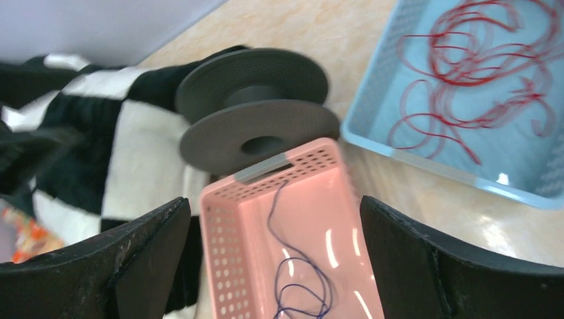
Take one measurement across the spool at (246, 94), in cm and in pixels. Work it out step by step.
Physical size ≈ 13.4 cm
Edge pixels: (232, 52), (267, 157)
Apparent size = √((267 − 232)² + (157 − 52)²) = 111 px
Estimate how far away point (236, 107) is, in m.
0.27
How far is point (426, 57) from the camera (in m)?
0.39
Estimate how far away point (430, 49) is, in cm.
39.4
